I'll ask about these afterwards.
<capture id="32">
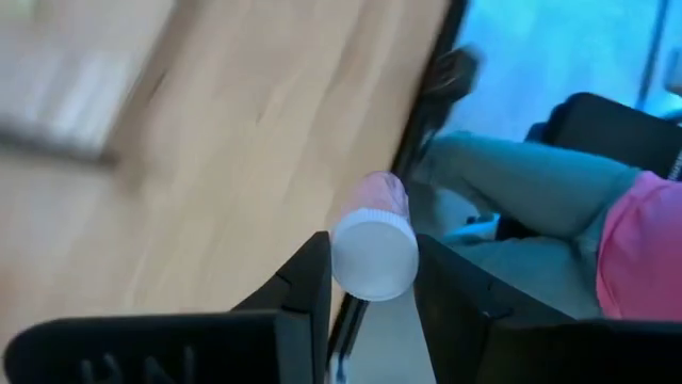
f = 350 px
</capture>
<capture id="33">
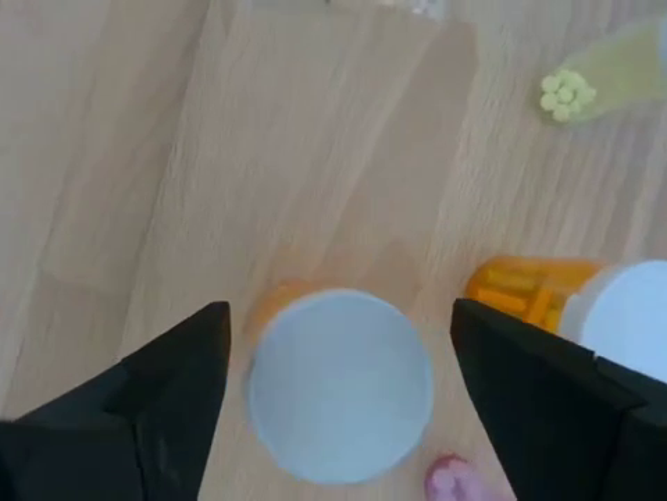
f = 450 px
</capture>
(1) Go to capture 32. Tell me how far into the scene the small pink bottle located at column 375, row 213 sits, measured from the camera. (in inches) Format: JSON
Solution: {"answer_in": 3.8}
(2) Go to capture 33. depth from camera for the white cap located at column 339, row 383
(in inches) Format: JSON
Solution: {"answer_in": 4.0}
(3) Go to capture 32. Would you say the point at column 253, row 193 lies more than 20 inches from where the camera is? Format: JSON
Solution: {"answer": false}
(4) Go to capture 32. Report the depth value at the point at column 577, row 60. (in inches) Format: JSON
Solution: {"answer_in": 68.3}
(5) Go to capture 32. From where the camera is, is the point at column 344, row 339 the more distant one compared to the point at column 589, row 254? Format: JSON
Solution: {"answer": false}
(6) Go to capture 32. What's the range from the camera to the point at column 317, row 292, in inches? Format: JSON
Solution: {"answer_in": 2.9}
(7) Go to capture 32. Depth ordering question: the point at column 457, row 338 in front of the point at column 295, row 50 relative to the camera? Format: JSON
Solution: {"answer": true}
